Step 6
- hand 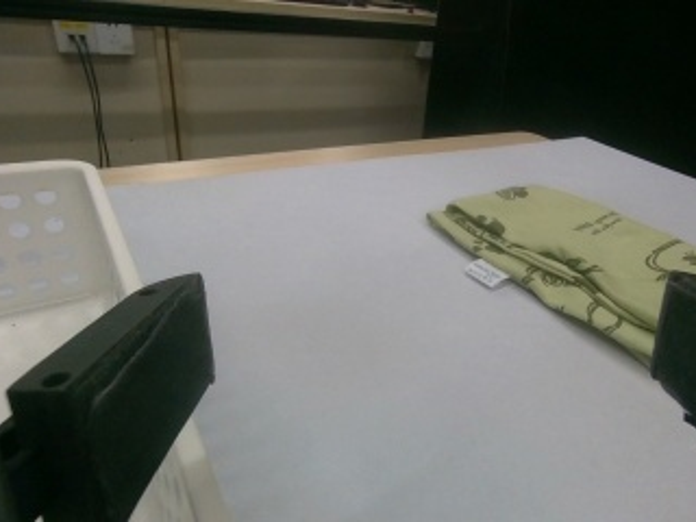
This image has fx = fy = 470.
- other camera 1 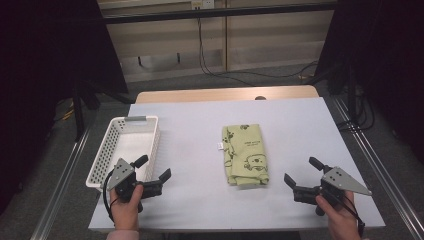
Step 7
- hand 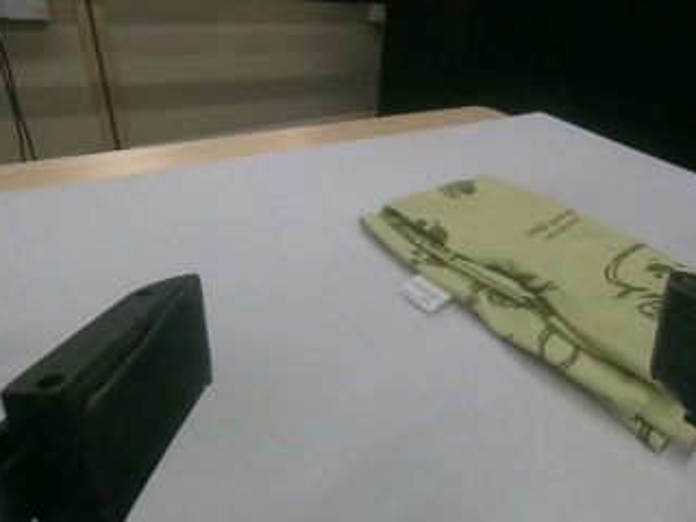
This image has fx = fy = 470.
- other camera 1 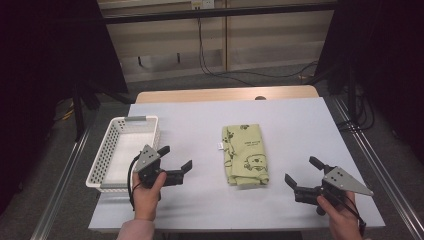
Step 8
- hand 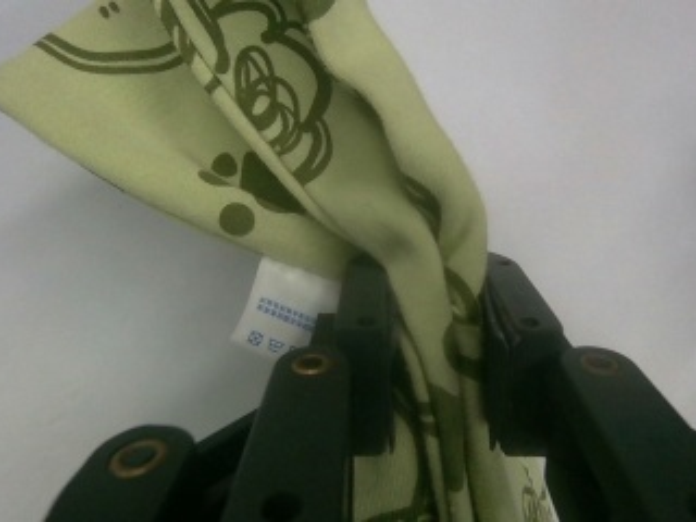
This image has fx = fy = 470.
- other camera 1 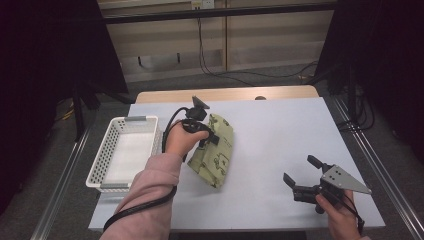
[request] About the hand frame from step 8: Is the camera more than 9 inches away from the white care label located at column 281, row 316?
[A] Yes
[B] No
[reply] B
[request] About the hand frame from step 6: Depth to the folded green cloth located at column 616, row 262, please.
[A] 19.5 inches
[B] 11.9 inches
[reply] B
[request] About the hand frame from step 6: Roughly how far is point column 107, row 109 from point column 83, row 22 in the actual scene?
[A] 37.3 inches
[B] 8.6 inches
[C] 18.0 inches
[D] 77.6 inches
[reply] B
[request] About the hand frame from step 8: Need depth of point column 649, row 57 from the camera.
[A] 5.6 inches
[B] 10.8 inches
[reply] B
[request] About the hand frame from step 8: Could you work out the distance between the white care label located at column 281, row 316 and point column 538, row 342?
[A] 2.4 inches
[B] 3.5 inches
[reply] A
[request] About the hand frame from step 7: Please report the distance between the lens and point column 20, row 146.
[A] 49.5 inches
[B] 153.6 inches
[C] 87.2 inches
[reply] A
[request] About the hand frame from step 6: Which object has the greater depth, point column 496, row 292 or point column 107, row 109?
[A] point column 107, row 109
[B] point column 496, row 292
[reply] A
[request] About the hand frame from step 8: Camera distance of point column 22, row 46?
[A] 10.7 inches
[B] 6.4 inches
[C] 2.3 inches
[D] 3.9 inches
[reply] B
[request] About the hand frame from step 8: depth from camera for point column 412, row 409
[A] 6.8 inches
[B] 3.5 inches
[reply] B
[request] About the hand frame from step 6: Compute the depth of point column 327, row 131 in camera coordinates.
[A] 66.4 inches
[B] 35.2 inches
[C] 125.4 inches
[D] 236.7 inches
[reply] A
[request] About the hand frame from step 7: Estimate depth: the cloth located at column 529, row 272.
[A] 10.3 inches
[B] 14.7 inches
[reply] A
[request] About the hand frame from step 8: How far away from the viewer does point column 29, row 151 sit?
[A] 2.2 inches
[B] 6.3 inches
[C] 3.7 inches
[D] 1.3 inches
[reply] B
